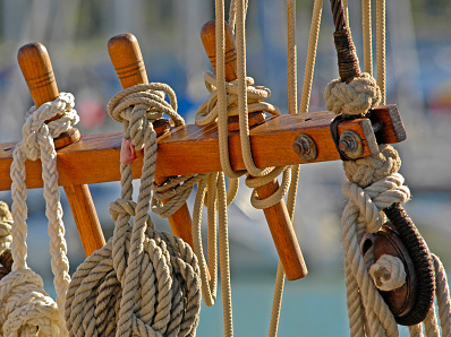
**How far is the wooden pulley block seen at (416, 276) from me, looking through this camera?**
130.5 cm

